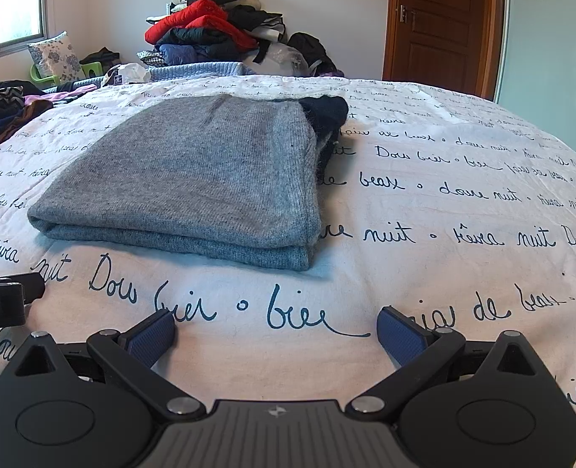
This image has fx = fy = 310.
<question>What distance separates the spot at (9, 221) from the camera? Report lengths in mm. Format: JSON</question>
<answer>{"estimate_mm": 200}</answer>
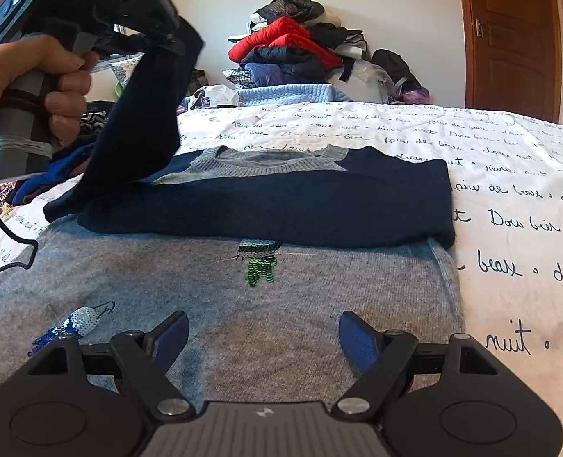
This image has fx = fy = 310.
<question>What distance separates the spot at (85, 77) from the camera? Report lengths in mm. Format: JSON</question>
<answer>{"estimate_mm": 137}</answer>
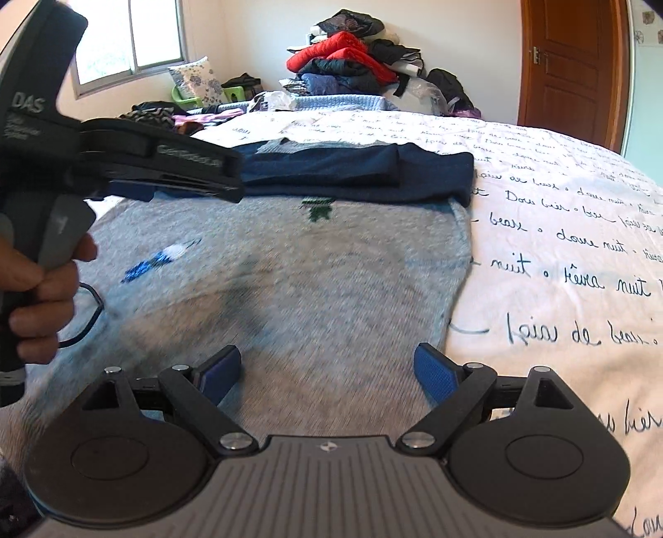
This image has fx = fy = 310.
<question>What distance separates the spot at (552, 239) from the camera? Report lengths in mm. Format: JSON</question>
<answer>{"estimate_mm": 228}</answer>
